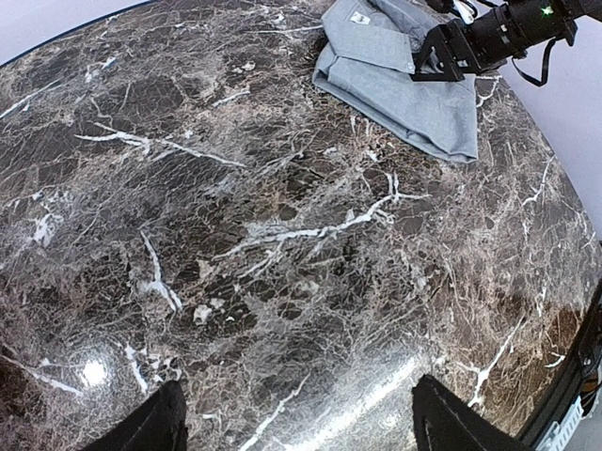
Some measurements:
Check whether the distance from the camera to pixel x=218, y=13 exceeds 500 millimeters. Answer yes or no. No
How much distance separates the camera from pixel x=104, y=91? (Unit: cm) Approximately 27.2 centimeters
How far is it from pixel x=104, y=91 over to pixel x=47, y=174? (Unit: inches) Approximately 4.0 inches
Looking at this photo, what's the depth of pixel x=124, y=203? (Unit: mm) Approximately 248 millimeters
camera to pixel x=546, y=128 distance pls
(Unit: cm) Approximately 48.2 centimeters
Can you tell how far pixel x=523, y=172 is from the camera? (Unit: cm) Approximately 39.0 centimeters
